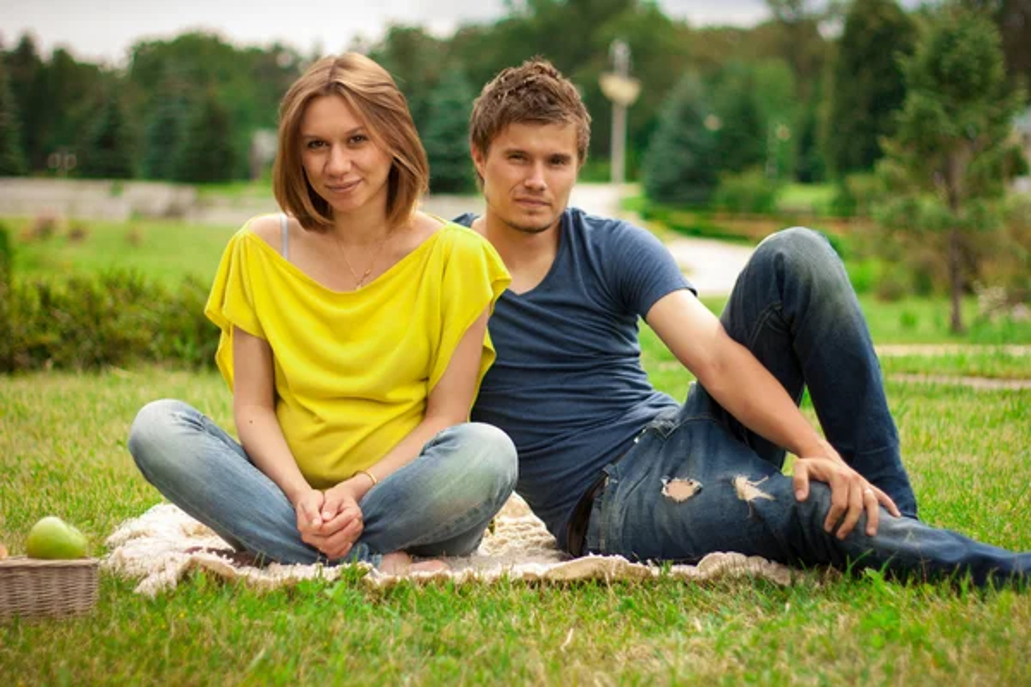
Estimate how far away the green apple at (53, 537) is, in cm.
264.5
